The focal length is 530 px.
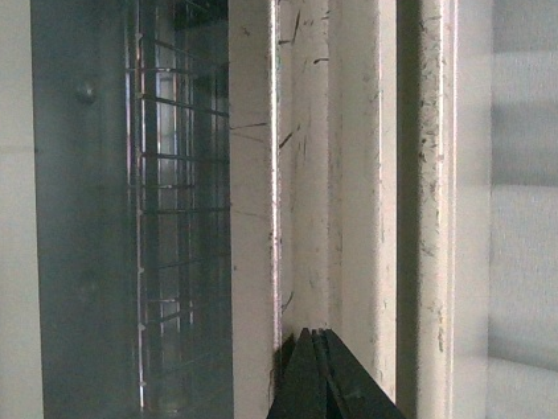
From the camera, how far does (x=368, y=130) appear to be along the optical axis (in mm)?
104

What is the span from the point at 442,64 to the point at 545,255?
0.723ft

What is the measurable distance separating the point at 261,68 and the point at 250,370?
0.055 meters

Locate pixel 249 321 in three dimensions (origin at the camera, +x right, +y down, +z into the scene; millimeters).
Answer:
(-6, 21, 96)

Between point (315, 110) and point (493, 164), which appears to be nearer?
point (315, 110)

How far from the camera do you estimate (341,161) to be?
10.6cm

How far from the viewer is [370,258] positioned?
10.6 cm

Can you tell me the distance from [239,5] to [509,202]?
0.826 ft

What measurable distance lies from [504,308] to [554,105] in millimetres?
117

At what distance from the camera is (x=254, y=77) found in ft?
0.308

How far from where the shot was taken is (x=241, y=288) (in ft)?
0.317

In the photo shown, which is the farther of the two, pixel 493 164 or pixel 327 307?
pixel 493 164

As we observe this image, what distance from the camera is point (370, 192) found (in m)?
0.105

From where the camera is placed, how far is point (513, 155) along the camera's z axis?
1.021 ft

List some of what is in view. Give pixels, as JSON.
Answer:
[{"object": "thin wire rack", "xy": [168, 164]}]

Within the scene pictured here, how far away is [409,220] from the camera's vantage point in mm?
116

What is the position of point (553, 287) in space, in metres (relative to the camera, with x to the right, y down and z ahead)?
(0.149, 0.043, 0.291)
